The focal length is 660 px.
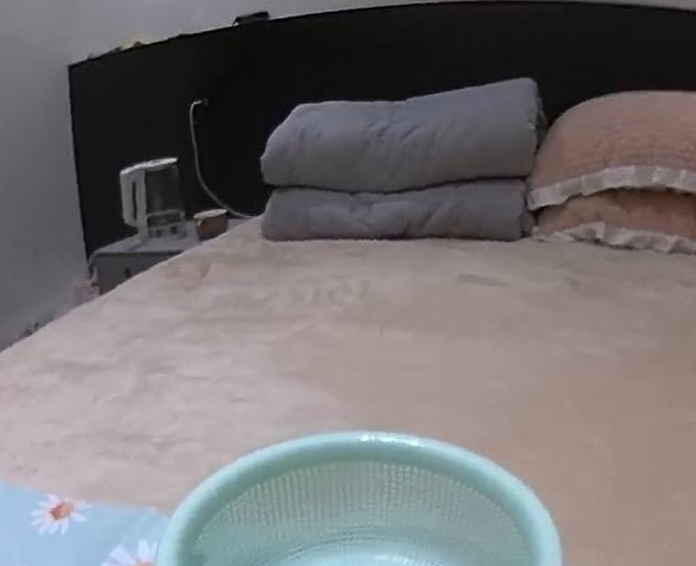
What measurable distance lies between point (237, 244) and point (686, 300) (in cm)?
97.4

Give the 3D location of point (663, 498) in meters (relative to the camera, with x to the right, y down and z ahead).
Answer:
(0.237, 0.158, 0.439)

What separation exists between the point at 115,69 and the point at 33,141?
1.237 ft

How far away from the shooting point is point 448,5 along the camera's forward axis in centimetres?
170.9

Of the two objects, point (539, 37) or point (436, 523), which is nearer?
point (436, 523)

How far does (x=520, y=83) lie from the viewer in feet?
4.822

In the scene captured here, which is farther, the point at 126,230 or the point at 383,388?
the point at 126,230

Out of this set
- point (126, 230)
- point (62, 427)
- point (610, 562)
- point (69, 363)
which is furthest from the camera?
point (126, 230)

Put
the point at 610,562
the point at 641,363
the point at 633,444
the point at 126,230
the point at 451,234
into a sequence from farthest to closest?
the point at 126,230 → the point at 451,234 → the point at 641,363 → the point at 633,444 → the point at 610,562

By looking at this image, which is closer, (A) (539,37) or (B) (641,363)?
(B) (641,363)

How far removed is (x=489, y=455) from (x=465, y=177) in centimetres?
97.3

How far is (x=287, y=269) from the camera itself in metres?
1.237

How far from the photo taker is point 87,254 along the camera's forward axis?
2.431 metres

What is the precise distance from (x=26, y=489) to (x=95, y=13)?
217.1 centimetres

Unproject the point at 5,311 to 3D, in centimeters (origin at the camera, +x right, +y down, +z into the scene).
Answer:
(-118.0, 4.6, 206.7)

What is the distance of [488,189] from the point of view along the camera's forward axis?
1.409 m

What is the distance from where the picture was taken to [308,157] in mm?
1512

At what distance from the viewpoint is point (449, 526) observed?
1.283ft

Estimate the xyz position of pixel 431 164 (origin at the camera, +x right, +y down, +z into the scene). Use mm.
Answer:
(174, -260, 1422)

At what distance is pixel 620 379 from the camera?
2.155 feet

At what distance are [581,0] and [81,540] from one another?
1726 millimetres

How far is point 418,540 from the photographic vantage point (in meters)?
0.404

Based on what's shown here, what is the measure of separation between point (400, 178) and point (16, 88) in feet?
4.881
